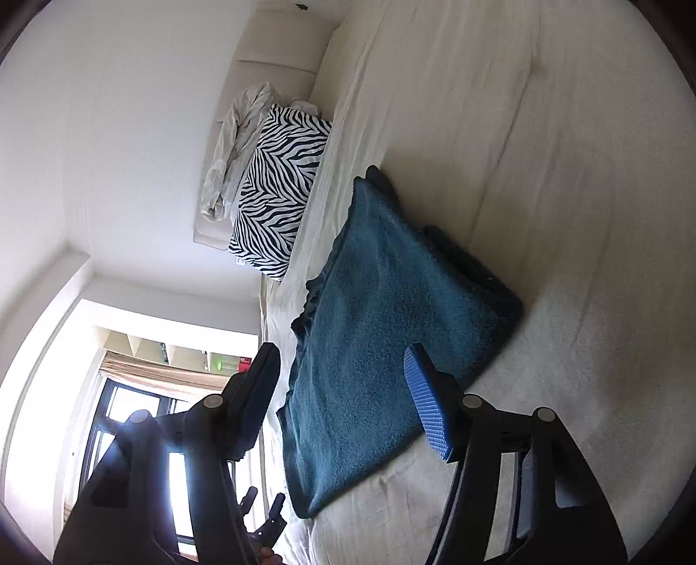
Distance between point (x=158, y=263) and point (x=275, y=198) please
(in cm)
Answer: That's roughly 195.9cm.
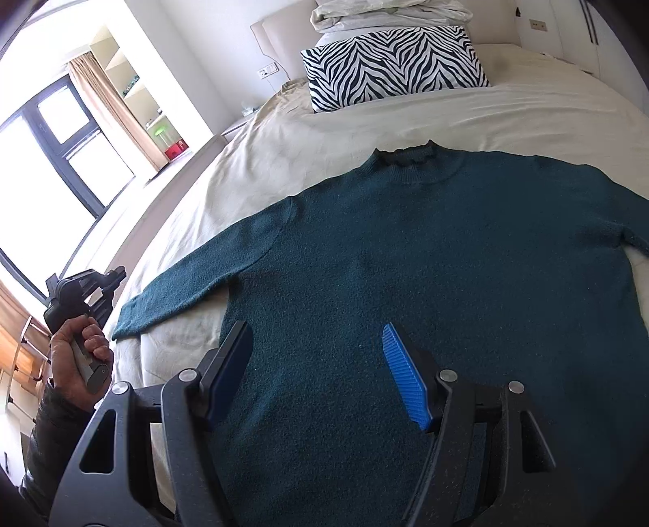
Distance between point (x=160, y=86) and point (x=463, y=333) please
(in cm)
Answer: That's roughly 240.1cm.
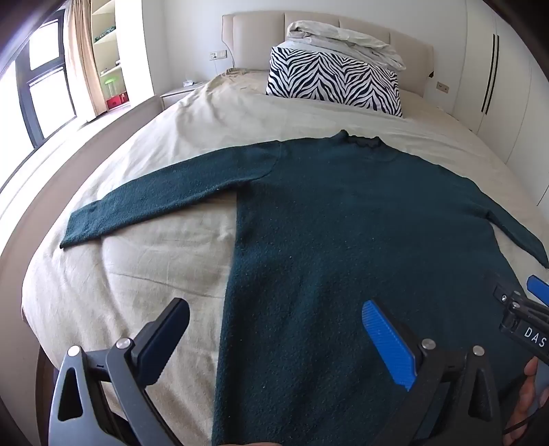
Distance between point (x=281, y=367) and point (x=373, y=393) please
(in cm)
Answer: That's roughly 8.8cm.
